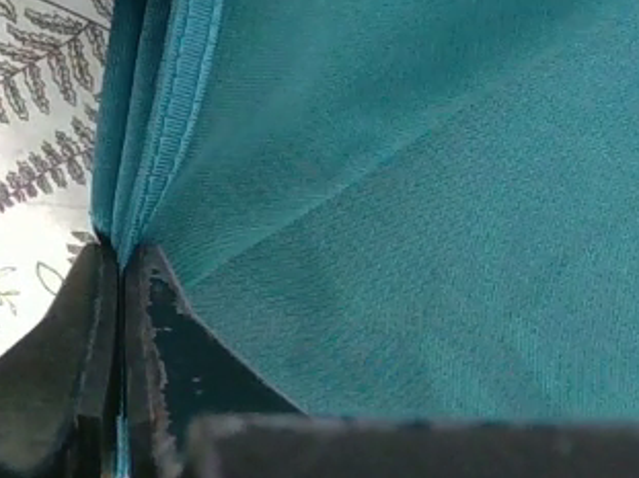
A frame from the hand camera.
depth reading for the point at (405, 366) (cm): 20.4
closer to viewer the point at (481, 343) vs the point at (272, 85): point at (272, 85)
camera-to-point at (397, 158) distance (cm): 18.3
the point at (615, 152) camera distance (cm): 19.5
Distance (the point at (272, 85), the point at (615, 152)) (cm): 7.3
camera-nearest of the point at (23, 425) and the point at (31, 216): point at (23, 425)
